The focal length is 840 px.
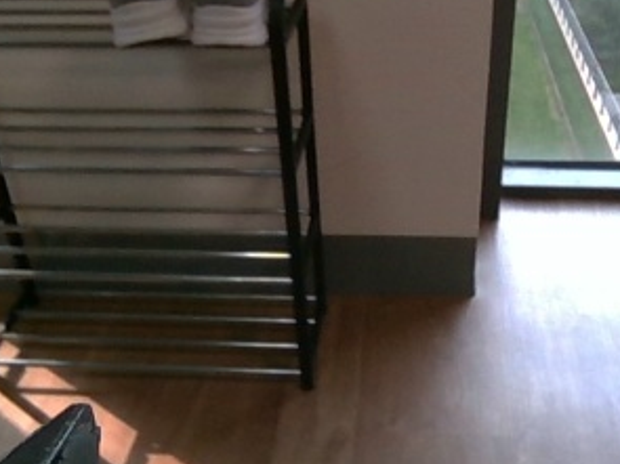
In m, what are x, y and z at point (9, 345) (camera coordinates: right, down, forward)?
(-0.436, 0.167, 1.255)

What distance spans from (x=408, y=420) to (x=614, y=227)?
609 millimetres

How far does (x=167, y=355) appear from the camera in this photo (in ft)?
3.98

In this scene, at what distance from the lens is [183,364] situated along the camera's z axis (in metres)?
1.19

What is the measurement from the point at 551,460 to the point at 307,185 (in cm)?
50.4

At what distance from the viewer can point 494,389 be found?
3.669ft

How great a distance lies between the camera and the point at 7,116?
1.24 meters

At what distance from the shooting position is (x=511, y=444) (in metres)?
1.03

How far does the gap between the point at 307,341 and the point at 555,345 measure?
36.4 cm

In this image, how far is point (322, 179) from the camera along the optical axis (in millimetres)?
1202

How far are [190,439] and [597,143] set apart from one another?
0.92 metres

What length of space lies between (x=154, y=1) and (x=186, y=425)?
52.4 cm

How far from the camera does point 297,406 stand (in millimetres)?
1108

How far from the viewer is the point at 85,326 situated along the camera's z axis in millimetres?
1280

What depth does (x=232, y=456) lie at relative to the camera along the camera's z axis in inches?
40.82

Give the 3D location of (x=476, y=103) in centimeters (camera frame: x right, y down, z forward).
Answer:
(22.3, -17.1, 111.2)

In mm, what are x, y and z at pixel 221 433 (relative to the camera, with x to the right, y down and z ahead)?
(-111, 257, 1072)
